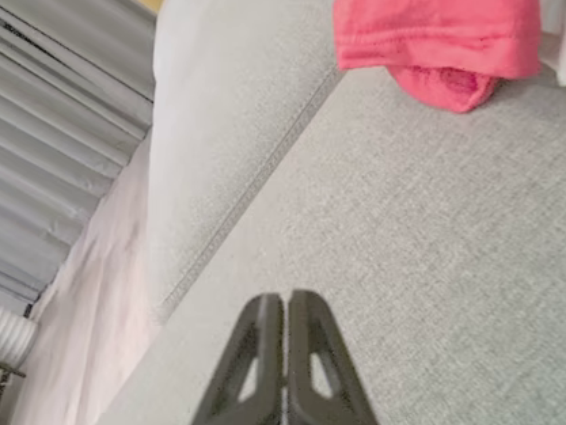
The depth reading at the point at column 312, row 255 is one foot.
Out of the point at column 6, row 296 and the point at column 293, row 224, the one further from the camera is the point at column 6, row 296.
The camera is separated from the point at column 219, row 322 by one foot.
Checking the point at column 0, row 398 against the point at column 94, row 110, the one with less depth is the point at column 0, row 398.
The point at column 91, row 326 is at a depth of eight feet.
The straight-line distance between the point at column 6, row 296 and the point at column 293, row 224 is thirteen feet.
